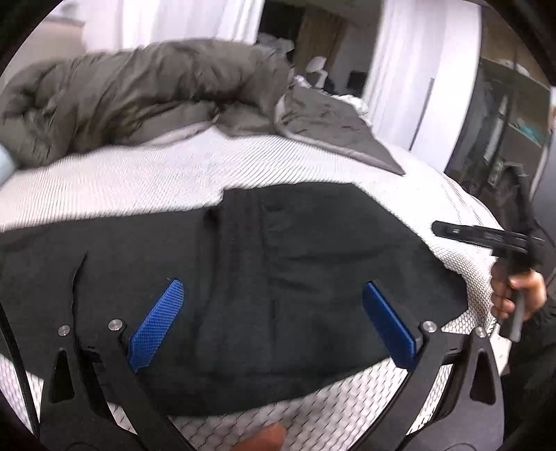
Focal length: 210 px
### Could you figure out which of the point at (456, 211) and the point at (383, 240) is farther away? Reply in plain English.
Between the point at (456, 211) and the point at (383, 240), the object deeper in the scene is the point at (456, 211).

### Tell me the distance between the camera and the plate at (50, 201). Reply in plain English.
The camera can't see the plate from here.

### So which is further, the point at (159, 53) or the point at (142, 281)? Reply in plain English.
Of the point at (159, 53) and the point at (142, 281), the more remote from the camera is the point at (159, 53).

